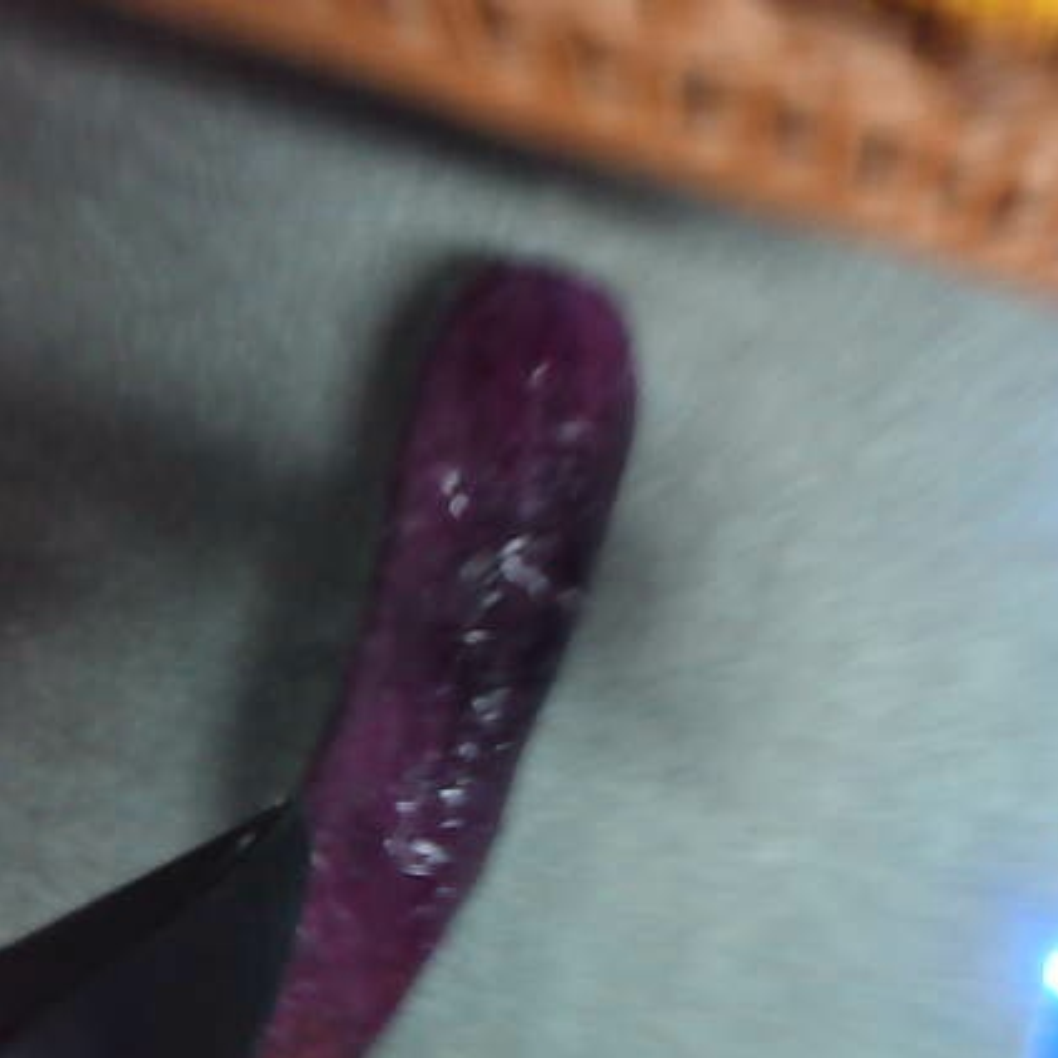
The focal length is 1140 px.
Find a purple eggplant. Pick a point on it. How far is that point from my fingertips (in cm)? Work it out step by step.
Where the fingertips would meet: at (695, 833), depth ≈ 13.3 cm
Purple eggplant: at (465, 730), depth ≈ 17.6 cm
Ahead = object depth - fingertip depth = 17.6 - 13.3 = 4.3 cm
Right of the fingertips ≈ -3.6 cm
Down from the fingertips ≈ -0.7 cm
Straight-line distance = sqrt(ahead^2 + right^2 + down^2) = sqrt(4.3^2 + (-3.6)^2 + (-0.7)^2) = 5.7 cm
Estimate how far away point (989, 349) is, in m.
0.223
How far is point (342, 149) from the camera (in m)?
0.201
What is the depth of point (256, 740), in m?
0.202
